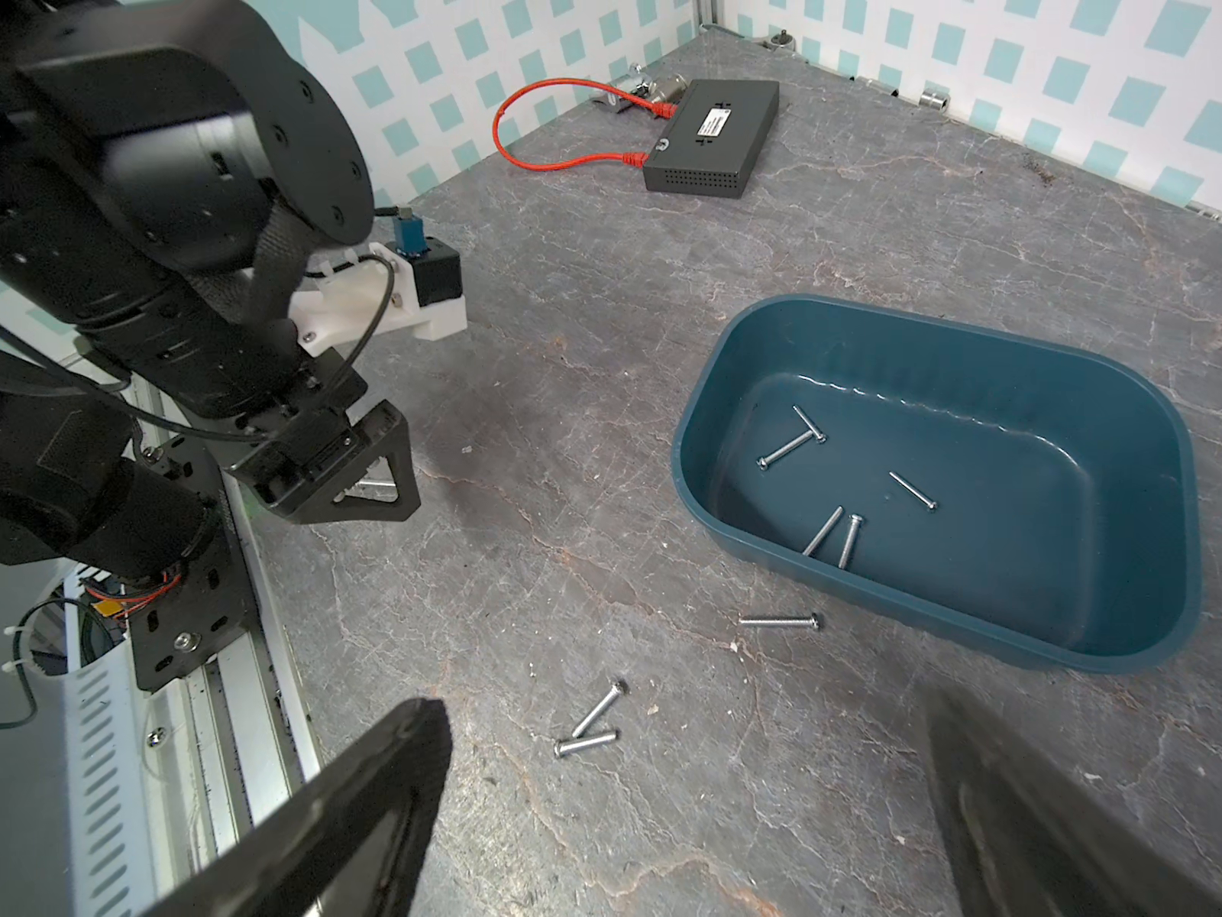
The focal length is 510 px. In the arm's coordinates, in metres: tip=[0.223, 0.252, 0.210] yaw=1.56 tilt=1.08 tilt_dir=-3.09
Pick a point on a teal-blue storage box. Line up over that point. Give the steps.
Teal-blue storage box: pixel (994, 633)
Going straight down, the gripper lands at: (732, 795)
Gap right in the picture ≈ 0.117 m
Gap up in the picture ≈ 0.051 m
Picture right, in the arm's axes = (cos(yaw), sin(yaw)) = (cos(1.56), sin(1.56)) = (0.011, 1.000)
Picture up, in the arm's axes = (-sin(yaw), cos(yaw)) = (-1.000, 0.011)
Move = gap right × picture right + gap up × picture up = 0.117 × (0.011, 1.000) + 0.051 × (-1.000, 0.011) = (-0.050, 0.118) m
Target = tip + move = (0.223, 0.252) + (-0.050, 0.118) = (0.173, 0.370) m
Length of the move = √((-0.050)² + 0.118²) = 0.128 m
Lined up to begin with (within 0.02 m)? 0.128 ≥ 0.02, so no
